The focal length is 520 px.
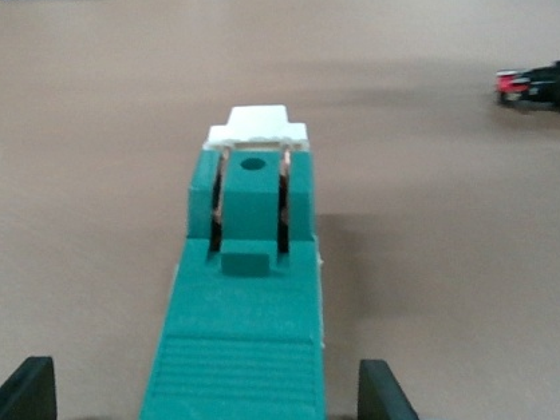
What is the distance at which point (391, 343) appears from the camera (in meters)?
0.175

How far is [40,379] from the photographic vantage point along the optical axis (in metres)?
0.139

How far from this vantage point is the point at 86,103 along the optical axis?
347 millimetres

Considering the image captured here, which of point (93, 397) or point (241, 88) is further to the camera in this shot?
point (241, 88)

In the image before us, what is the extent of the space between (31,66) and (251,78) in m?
0.189

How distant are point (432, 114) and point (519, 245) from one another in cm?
13.2

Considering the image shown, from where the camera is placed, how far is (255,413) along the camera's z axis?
11.7cm

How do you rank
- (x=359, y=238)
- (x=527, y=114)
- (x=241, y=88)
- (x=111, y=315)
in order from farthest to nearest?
(x=241, y=88) → (x=527, y=114) → (x=359, y=238) → (x=111, y=315)

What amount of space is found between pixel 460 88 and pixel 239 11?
0.957ft

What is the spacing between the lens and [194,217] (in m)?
0.168

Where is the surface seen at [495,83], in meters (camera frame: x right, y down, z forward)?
(0.151, -0.089, 0.374)

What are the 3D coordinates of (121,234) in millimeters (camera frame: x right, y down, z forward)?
(-70, 11, 223)

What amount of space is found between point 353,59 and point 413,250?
249 millimetres

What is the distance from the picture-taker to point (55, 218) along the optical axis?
0.232 metres

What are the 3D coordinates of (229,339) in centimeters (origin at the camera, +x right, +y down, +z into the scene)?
(-1.3, 3.3, 13.5)

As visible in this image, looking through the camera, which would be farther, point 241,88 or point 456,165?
point 241,88

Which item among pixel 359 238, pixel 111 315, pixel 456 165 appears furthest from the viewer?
pixel 456 165

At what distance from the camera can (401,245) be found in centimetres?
21.9

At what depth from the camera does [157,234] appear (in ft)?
0.734

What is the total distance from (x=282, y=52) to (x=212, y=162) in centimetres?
28.3

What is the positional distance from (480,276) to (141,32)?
411 mm

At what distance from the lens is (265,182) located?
0.557 feet

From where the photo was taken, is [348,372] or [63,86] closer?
[348,372]
